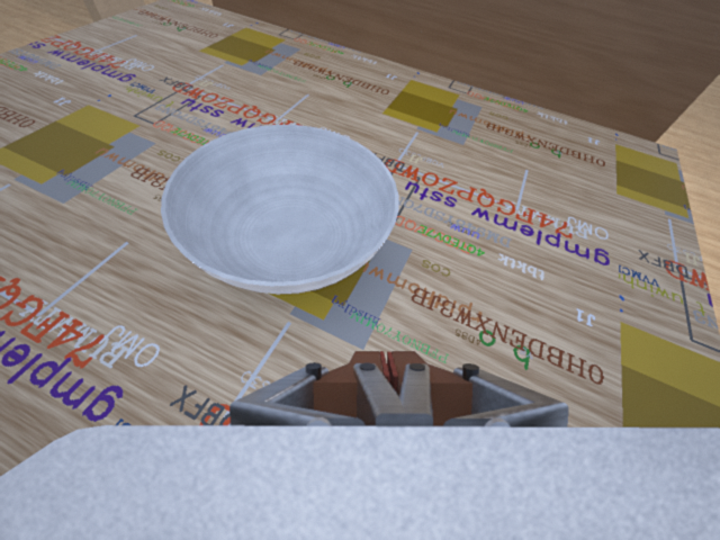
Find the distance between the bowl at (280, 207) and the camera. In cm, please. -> 31.7
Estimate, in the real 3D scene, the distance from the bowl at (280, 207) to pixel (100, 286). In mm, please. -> 160
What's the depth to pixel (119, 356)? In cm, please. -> 22.6
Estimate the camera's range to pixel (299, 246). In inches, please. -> 11.5
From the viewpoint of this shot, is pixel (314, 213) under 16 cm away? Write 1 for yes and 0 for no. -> 0
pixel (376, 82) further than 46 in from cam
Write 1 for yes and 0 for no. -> 0
